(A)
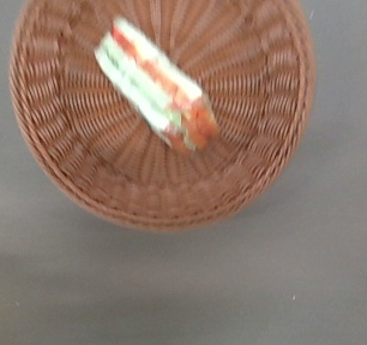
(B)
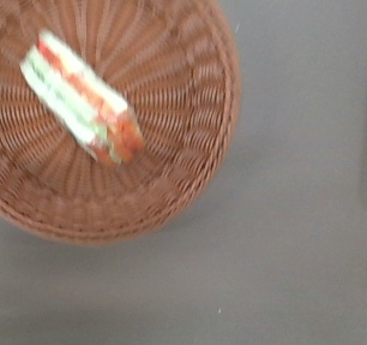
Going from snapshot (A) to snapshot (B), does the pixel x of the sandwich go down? yes
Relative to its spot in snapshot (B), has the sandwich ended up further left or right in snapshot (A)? right
